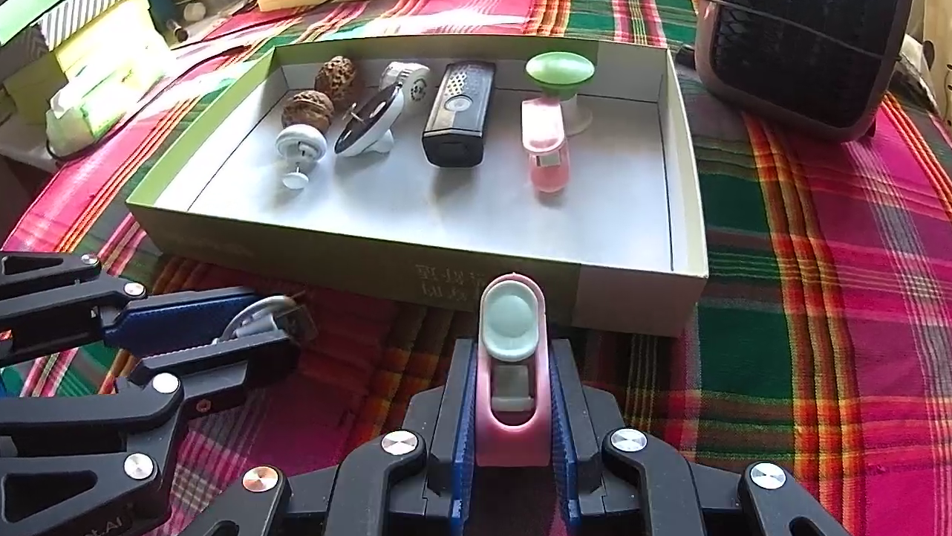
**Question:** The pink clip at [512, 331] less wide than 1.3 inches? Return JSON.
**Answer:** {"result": true}

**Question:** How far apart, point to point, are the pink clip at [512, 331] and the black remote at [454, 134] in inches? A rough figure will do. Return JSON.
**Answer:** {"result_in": 4}

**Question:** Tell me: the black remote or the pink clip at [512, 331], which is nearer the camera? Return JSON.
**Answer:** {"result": "pink clip"}

